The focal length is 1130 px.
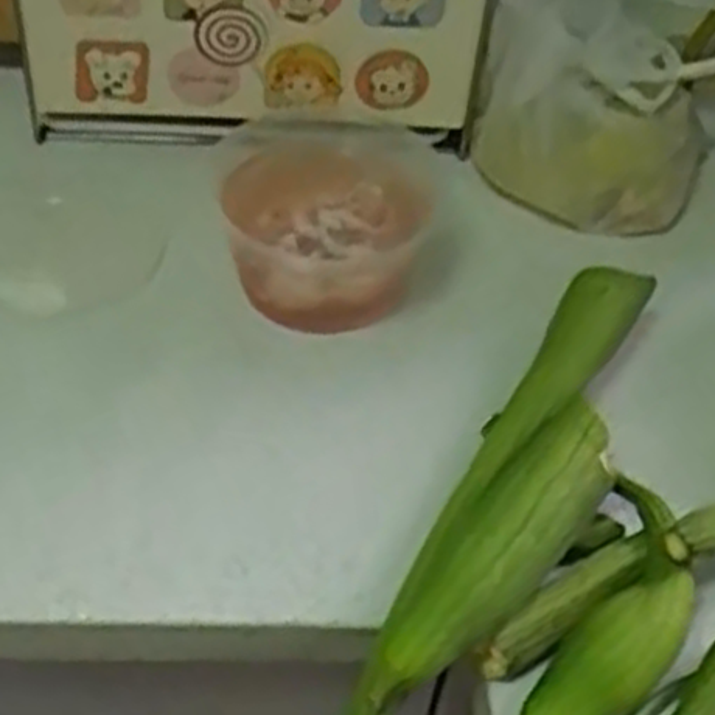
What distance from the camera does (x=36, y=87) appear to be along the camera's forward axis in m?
0.929

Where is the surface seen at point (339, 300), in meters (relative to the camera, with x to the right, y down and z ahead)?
(-0.013, -0.040, 0.798)

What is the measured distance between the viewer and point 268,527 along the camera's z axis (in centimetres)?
70.3

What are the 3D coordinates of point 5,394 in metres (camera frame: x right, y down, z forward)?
(-0.241, 0.025, 0.766)

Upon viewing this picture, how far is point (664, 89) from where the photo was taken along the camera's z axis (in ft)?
2.931

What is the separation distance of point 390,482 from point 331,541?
0.186 ft

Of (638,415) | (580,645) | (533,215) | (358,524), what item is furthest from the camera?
(533,215)

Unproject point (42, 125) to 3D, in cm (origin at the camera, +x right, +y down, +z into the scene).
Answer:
(-26.1, -19.3, 92.5)

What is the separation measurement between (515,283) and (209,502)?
28.3cm

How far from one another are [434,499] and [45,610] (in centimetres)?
24.4

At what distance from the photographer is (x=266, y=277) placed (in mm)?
775

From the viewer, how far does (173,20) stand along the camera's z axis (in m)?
0.846

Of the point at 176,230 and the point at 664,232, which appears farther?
the point at 664,232

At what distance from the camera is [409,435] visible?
0.750 m

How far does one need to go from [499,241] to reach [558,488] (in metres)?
0.267

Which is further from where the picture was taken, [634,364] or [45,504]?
[634,364]

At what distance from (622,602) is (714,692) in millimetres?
65

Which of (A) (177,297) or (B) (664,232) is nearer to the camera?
(A) (177,297)

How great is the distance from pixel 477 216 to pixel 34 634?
1.448 feet

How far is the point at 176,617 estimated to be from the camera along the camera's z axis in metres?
0.658

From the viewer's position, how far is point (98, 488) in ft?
2.380

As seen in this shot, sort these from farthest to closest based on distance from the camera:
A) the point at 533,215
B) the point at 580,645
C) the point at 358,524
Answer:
the point at 533,215, the point at 358,524, the point at 580,645

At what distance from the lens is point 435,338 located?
817 millimetres
